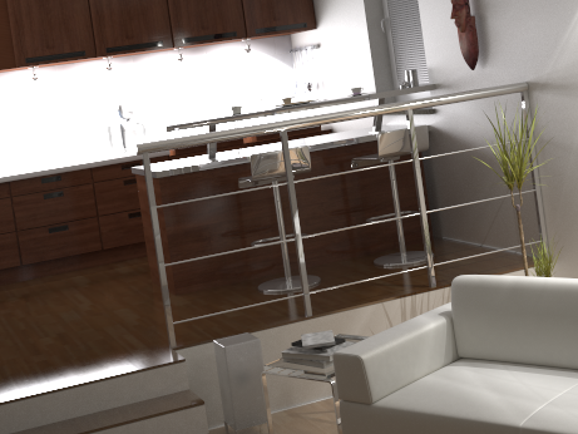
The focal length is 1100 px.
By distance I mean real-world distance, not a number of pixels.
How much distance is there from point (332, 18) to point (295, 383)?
3.69 m

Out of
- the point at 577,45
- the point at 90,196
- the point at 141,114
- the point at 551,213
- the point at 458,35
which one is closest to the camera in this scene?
the point at 577,45

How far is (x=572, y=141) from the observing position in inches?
237

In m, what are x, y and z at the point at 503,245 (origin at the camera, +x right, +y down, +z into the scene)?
(1.34, 0.17, 6.90)

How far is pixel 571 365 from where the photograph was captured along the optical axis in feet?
15.1

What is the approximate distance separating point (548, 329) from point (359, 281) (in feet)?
5.09

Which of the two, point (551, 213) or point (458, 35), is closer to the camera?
point (551, 213)

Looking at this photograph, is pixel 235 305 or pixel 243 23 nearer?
pixel 235 305

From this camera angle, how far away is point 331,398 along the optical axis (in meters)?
5.98

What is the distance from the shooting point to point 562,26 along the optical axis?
588 cm

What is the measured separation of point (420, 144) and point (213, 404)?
84.6 inches

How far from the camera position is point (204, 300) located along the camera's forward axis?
6705 millimetres

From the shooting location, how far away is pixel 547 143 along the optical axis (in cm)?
624

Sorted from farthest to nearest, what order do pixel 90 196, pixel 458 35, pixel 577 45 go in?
pixel 90 196 > pixel 458 35 > pixel 577 45

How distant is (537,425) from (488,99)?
3.06m

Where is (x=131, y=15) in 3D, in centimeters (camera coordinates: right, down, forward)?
(-123, -156, 840)

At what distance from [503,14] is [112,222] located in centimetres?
358

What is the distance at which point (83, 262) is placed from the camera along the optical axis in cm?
847

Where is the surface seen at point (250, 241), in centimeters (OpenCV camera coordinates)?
(-25, 15, 712)

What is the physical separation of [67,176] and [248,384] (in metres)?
3.42

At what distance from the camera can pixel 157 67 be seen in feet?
30.1

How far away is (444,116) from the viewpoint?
728 centimetres
